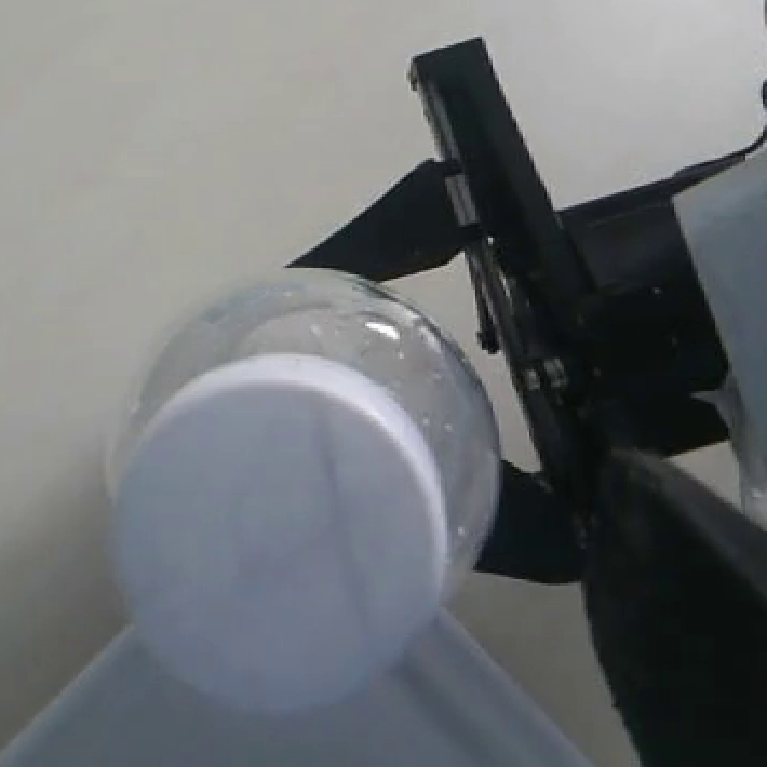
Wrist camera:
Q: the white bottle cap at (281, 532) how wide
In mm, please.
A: Approx. 35 mm.
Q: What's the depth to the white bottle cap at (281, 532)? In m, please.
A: Approx. 0.110 m.
